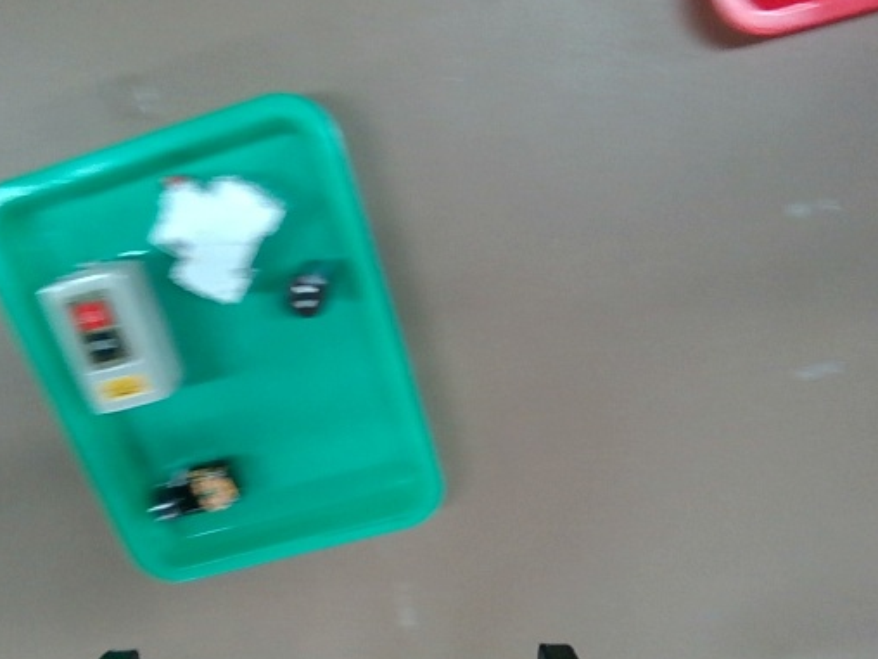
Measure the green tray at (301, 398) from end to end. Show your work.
Actual size ≈ 33.3 cm
Edge pixels: (136, 138), (270, 559)
Size in the image = sqrt((270 - 136)^2 + (559 - 138)^2) = 442 px
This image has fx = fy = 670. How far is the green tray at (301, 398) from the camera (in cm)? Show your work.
Depth = focal length * actual size / size in the image = 670 * 33.3 / 442 = 50.5 cm
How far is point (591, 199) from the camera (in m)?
0.47
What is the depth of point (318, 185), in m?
0.46
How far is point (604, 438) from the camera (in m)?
0.54
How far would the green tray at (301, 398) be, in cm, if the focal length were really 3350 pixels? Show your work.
Depth = focal length * actual size / size in the image = 3350 * 33.3 / 442 = 252.4 cm
